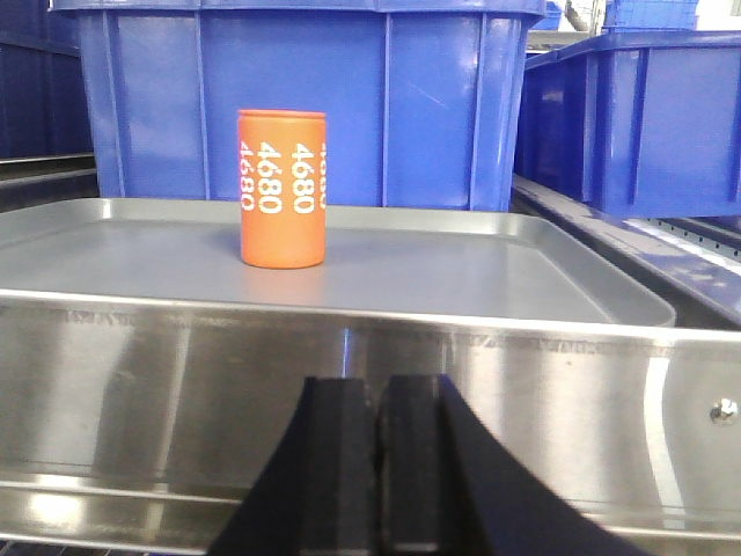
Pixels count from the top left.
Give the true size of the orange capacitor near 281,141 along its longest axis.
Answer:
8.0 centimetres
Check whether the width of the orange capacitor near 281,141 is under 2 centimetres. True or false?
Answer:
false
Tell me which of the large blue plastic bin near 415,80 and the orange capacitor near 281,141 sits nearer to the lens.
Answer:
the orange capacitor
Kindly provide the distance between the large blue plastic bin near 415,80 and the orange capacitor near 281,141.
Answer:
17.0 centimetres
